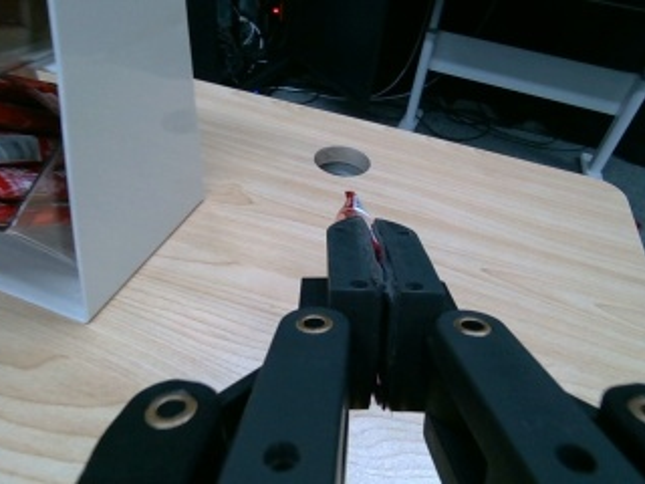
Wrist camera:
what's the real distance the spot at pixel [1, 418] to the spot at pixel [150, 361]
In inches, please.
2.6in.

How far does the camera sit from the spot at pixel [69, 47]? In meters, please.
0.178m.

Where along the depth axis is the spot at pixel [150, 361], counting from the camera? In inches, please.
8.9in.

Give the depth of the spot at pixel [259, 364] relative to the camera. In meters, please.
0.231m.

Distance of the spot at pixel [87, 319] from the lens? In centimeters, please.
23.9cm.

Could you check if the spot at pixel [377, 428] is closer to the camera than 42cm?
Yes.

